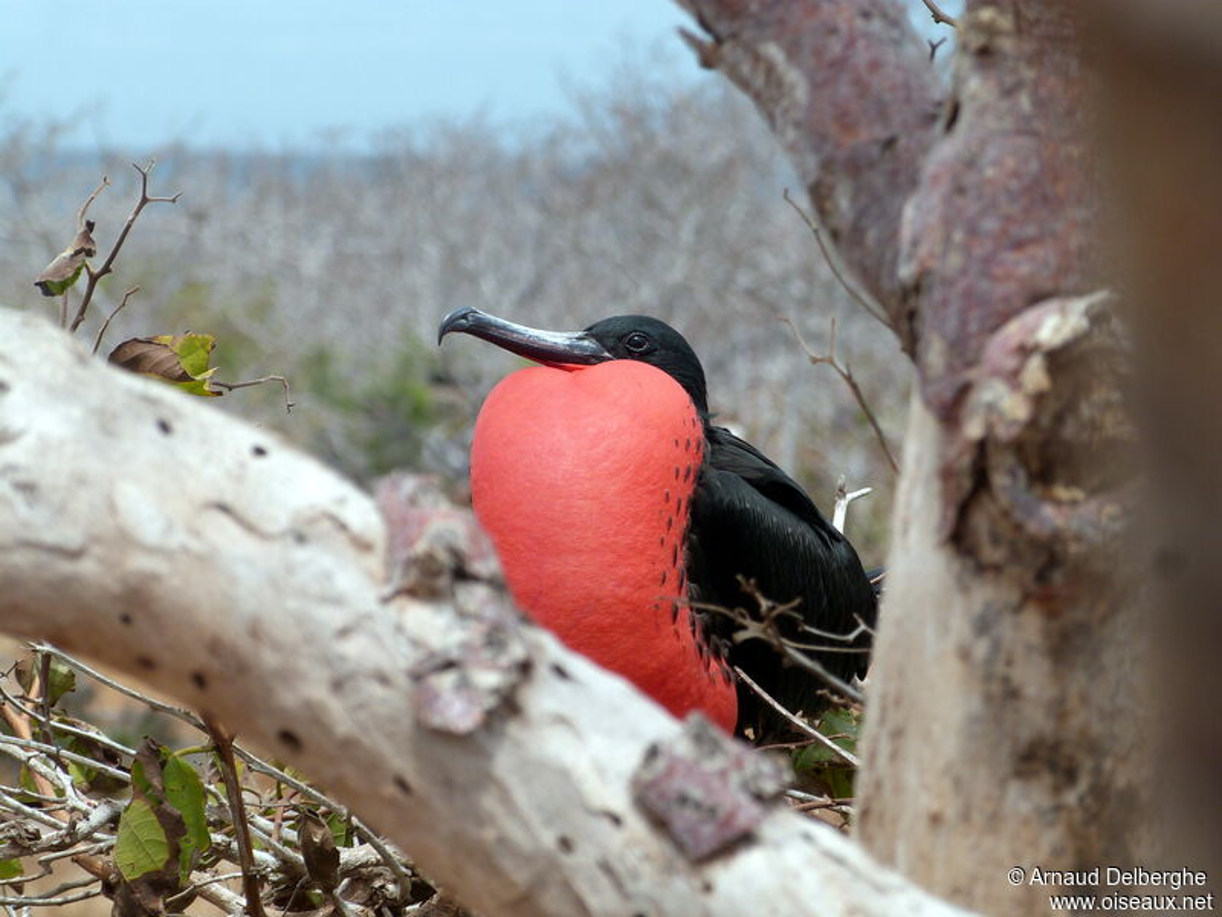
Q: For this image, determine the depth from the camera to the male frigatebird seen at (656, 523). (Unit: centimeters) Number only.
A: 133.7
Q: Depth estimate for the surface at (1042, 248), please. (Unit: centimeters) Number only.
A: 93.8
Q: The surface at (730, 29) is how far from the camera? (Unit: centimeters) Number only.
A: 100.9
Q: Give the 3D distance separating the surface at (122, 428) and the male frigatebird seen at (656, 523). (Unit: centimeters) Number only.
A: 45.3
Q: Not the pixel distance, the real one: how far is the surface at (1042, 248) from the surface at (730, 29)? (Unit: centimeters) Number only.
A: 18.1
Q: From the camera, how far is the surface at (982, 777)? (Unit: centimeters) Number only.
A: 96.7
